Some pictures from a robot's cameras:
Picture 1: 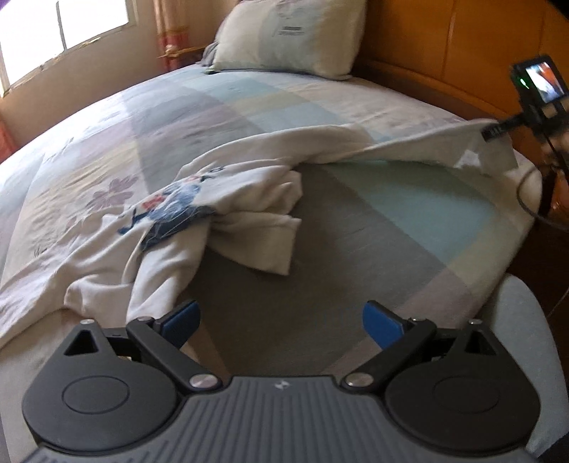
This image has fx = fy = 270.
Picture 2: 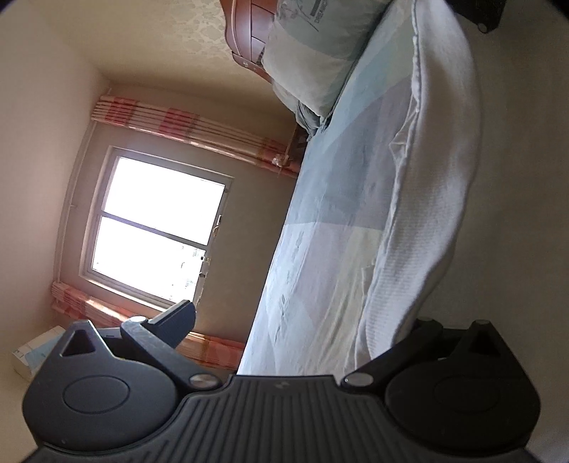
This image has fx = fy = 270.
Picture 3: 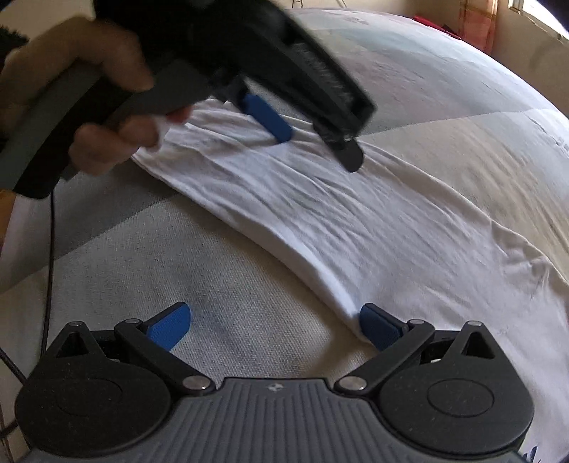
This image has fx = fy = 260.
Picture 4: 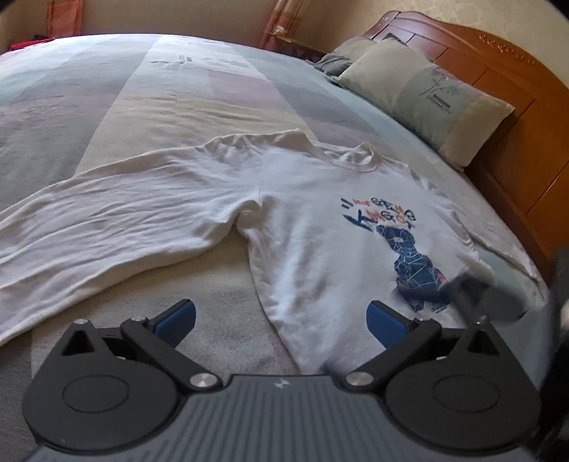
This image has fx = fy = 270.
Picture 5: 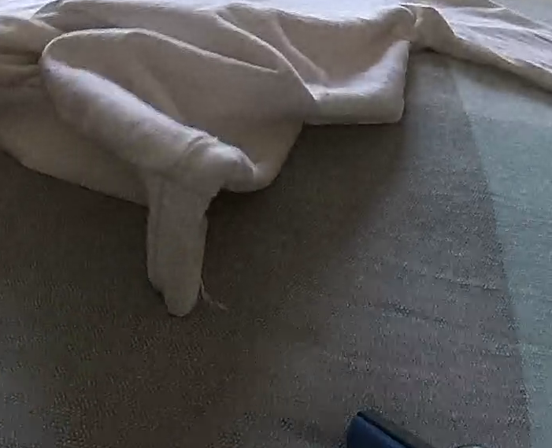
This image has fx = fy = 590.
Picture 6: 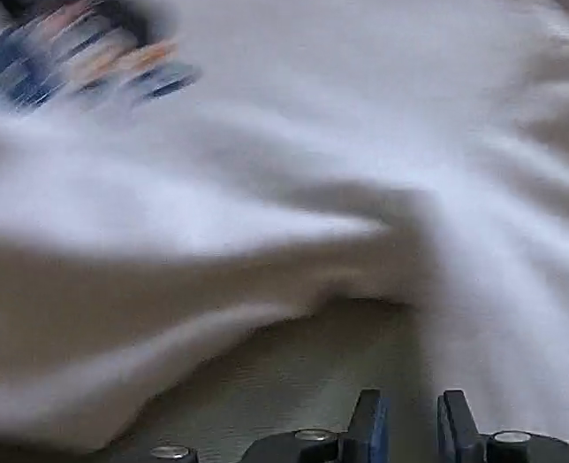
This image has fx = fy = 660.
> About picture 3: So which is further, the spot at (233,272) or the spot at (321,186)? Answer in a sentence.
Of the spot at (233,272) and the spot at (321,186), the more remote from the camera is the spot at (321,186).
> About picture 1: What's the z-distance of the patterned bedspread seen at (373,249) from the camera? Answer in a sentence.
Measured from the camera, the patterned bedspread seen at (373,249) is 28.5 cm away.
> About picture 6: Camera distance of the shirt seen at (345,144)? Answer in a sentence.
The shirt seen at (345,144) has a depth from the camera of 24.8 cm.
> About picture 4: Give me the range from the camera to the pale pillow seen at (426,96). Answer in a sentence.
By my estimate, the pale pillow seen at (426,96) is 75.7 cm from the camera.
